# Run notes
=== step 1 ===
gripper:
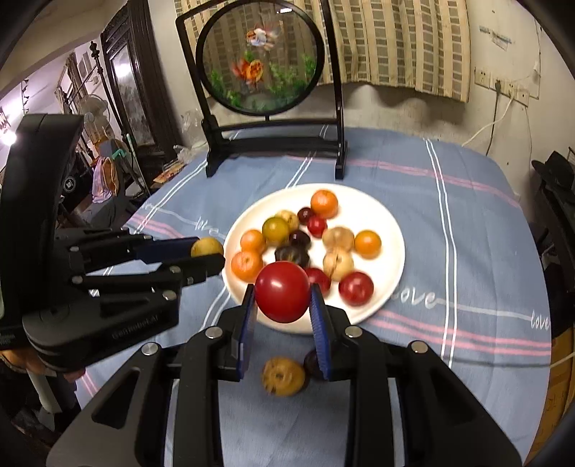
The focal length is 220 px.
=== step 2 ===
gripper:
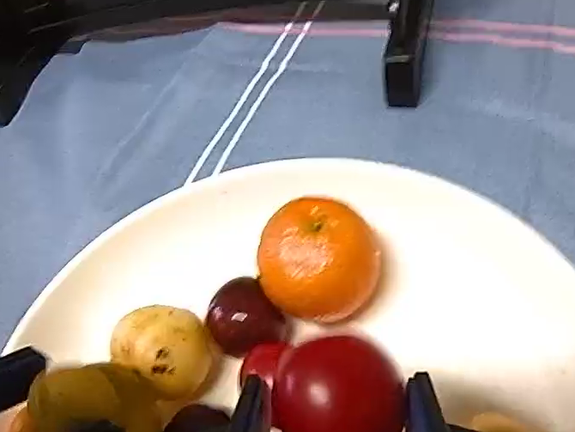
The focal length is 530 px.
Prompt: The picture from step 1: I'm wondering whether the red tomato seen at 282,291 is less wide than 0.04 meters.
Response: Yes.

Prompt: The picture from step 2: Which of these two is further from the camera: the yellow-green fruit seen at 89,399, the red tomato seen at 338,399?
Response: yellow-green fruit

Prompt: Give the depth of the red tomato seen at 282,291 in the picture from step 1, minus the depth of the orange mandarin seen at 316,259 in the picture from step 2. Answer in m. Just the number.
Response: -0.076

